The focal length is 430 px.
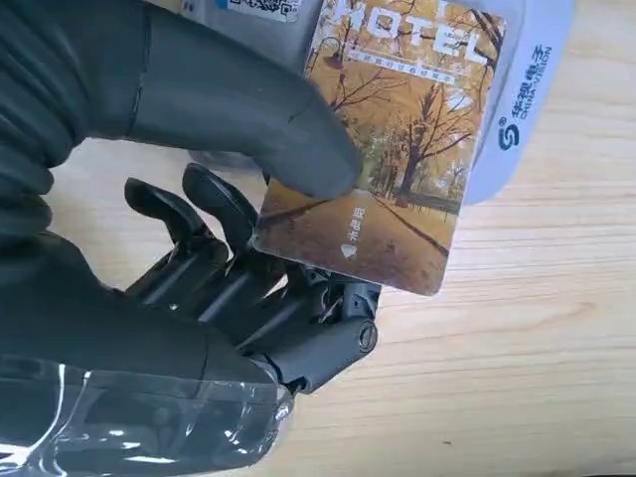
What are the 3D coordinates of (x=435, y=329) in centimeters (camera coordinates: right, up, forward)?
(6.5, -5.0, 23.2)

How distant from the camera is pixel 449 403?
266 mm

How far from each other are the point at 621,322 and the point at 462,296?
0.105 meters

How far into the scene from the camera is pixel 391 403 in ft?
0.858

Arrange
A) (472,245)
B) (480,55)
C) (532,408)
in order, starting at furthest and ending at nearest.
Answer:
(532,408)
(472,245)
(480,55)

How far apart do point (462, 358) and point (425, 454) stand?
9.3 cm

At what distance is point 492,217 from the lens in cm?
19.7

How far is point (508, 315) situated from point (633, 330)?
8.5 centimetres

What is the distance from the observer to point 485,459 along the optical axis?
301mm

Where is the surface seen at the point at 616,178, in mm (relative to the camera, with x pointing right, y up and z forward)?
(139, 28, 190)

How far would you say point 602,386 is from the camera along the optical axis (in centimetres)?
26.7

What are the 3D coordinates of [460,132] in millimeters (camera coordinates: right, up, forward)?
(39, 29, 114)

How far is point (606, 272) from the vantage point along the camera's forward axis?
0.718 ft

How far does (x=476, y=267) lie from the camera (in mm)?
212

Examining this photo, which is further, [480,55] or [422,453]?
[422,453]

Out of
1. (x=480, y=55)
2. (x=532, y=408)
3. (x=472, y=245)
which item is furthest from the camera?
(x=532, y=408)

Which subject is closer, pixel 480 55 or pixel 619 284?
pixel 480 55

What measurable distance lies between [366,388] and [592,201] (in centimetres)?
15.9

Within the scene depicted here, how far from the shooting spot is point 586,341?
0.245 m

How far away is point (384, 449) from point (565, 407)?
0.126 m

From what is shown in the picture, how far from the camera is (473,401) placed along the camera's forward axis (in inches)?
10.47

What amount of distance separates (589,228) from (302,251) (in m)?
0.164

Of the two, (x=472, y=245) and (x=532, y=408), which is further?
(x=532, y=408)
